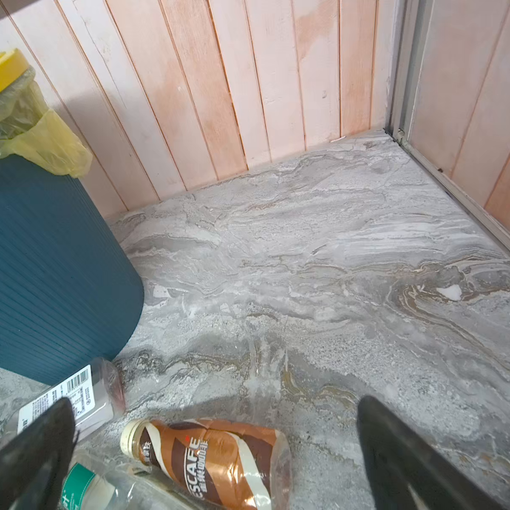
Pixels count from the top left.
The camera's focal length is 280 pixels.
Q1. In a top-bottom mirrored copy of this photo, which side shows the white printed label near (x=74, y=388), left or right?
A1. Left.

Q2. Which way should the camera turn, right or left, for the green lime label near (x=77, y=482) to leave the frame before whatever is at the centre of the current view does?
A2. Right.

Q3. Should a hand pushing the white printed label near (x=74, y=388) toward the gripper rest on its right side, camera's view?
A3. No.

